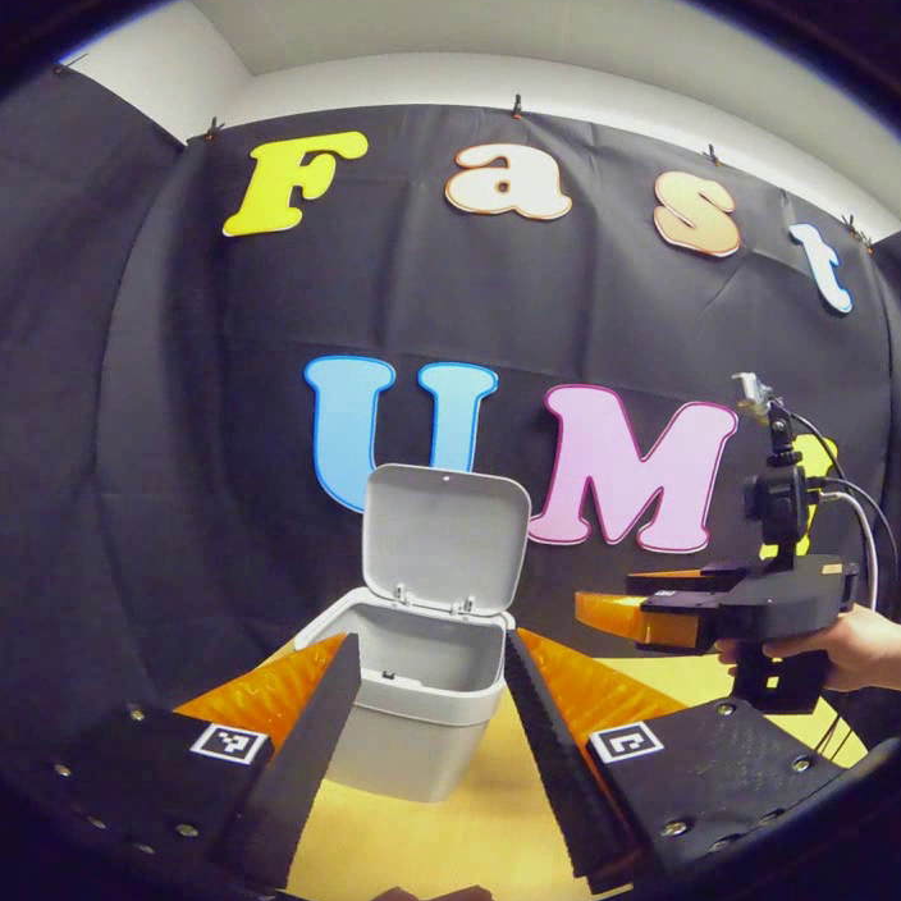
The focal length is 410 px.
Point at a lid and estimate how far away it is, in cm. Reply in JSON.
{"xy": [448, 517], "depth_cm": 47.5}
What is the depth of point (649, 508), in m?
0.668
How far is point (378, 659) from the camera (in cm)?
53.6
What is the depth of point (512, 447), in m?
0.700
